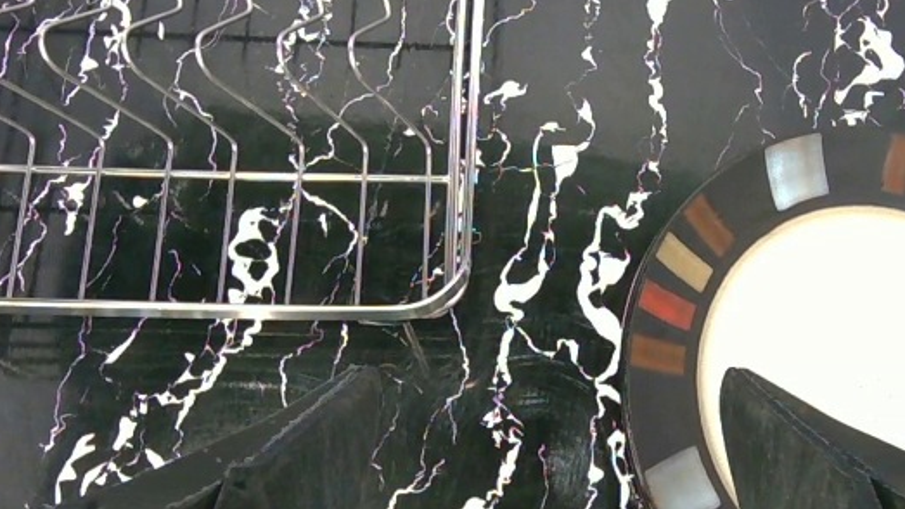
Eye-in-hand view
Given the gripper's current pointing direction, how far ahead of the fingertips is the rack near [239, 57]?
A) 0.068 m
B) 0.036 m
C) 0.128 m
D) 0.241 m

D)

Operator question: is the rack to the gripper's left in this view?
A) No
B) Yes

B)

